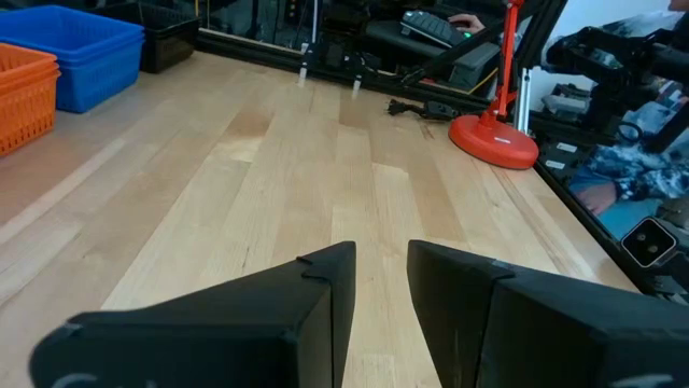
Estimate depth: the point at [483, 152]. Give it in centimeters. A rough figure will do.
52cm
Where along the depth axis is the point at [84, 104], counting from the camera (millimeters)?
389mm
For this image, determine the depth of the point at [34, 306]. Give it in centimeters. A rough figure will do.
21cm
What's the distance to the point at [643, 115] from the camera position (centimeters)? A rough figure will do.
66cm
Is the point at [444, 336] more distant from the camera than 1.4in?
yep
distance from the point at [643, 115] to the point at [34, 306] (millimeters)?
906mm
